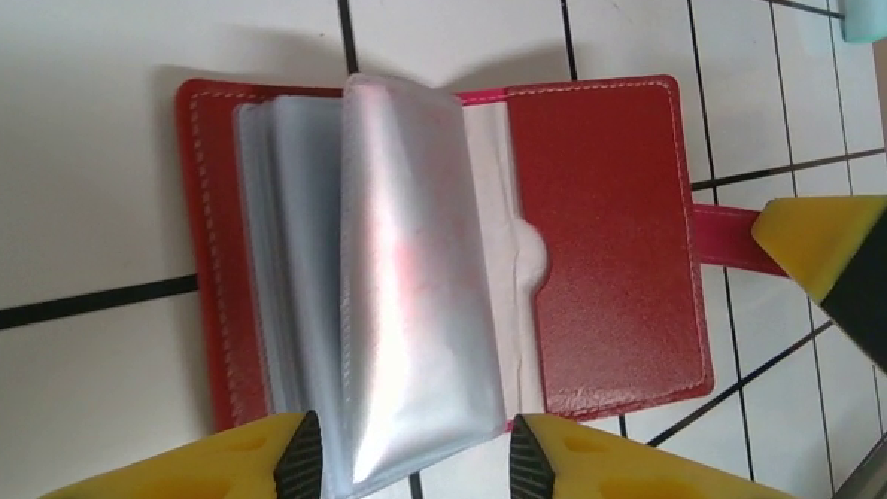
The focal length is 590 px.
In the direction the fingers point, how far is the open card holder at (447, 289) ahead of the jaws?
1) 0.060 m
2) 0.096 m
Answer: 1
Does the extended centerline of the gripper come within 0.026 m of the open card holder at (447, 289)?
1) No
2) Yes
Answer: 2
